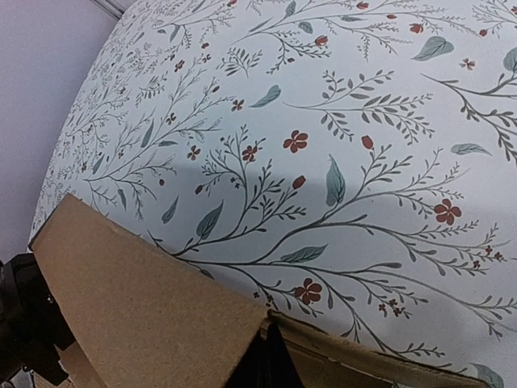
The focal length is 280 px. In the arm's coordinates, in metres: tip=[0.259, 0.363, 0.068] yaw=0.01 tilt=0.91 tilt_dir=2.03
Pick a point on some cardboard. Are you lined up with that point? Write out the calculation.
Cardboard: at (151, 322)
Going straight down, the gripper lands at: (314, 318)
Error right in the image ≈ -0.034 m
Error up in the image ≈ 0.003 m
Image right, in the arm's axes = (cos(yaw), sin(yaw)) = (cos(0.01), sin(0.01)) = (1.000, 0.010)
Image up, in the arm's axes = (-sin(yaw), cos(yaw)) = (-0.010, 1.000)
Move = error right × image right + error up × image up = -0.034 × (1.000, 0.010) + 0.003 × (-0.010, 1.000) = (-0.034, 0.003) m
Target = tip + move = (0.259, 0.363) + (-0.034, 0.003) = (0.225, 0.366) m
Distance to move = √((-0.034)² + 0.003²) = 0.034 m
Lined up (within 0.02 m)? 0.034 ≥ 0.02, so no
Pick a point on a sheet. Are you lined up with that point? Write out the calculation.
Sheet: at (315, 151)
Going straight down, the gripper lands at: (314, 318)
Error right in the image ≈ 0.009 m
Error up in the image ≈ 0.101 m
Image right, in the arm's axes = (cos(yaw), sin(yaw)) = (cos(0.01), sin(0.01)) = (1.000, 0.010)
Image up, in the arm's axes = (-sin(yaw), cos(yaw)) = (-0.010, 1.000)
Move = error right × image right + error up × image up = 0.009 × (1.000, 0.010) + 0.101 × (-0.010, 1.000) = (0.008, 0.101) m
Target = tip + move = (0.259, 0.363) + (0.008, 0.101) = (0.267, 0.464) m
Distance to move = √(0.008² + 0.101²) = 0.101 m
Lined up (within 0.02 m)? 0.101 ≥ 0.02, so no
